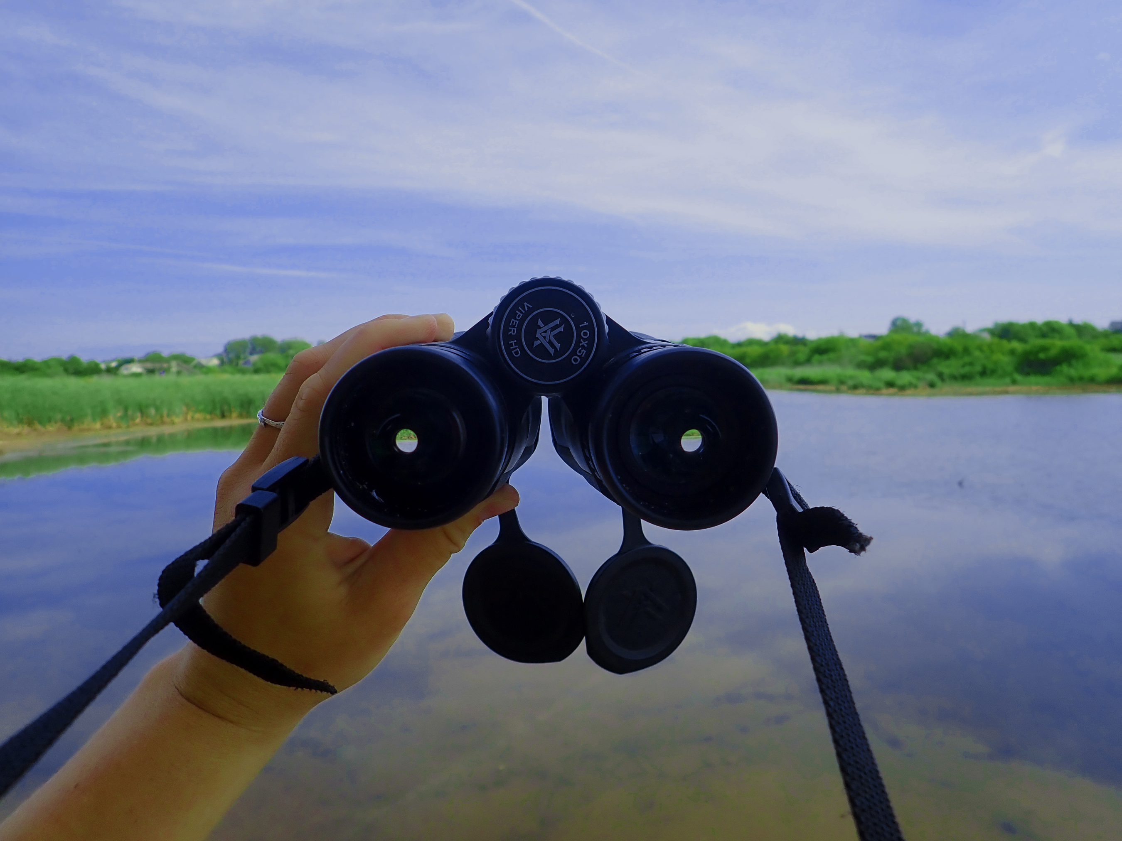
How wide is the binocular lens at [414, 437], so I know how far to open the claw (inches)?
about 2 inches

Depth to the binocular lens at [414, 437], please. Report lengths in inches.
about 9 inches

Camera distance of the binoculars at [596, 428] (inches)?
about 9 inches

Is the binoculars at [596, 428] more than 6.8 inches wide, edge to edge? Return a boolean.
false

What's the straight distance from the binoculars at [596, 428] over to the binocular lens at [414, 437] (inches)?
about 2 inches

